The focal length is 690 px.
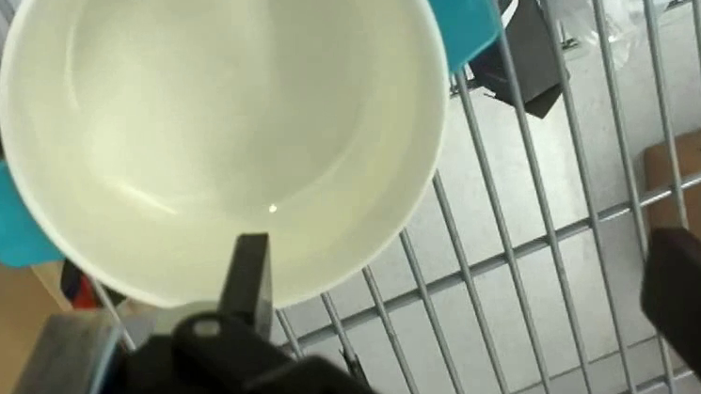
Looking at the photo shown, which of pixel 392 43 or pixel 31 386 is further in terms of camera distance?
pixel 392 43

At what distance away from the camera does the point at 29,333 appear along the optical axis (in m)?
0.26

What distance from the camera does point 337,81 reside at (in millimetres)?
216

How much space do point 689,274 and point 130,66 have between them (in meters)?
0.16

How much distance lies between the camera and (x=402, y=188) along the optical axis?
0.21m

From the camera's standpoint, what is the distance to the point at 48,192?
19.1cm

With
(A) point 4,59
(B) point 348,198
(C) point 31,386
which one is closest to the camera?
(C) point 31,386

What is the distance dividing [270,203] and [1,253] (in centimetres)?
8.3

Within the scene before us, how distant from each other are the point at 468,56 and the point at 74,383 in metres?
0.14

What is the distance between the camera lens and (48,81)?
18.8 centimetres

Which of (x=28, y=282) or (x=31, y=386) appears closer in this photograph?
(x=31, y=386)

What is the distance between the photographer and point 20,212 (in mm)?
202

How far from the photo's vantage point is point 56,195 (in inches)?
7.64

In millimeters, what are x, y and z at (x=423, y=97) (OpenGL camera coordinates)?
(21, 29, -199)

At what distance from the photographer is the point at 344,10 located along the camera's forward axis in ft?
0.65

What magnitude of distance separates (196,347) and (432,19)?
4.19 inches

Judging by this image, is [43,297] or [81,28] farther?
[43,297]

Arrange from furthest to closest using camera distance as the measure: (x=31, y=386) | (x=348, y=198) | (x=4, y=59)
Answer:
(x=348, y=198), (x=4, y=59), (x=31, y=386)

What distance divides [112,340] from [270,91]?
122 mm

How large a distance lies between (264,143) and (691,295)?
0.435ft

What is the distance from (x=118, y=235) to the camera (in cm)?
20.6

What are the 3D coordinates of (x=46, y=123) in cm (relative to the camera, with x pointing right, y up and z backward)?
(-8.5, 2.1, -19.1)

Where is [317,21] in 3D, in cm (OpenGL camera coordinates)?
(-1.0, 5.2, -20.3)
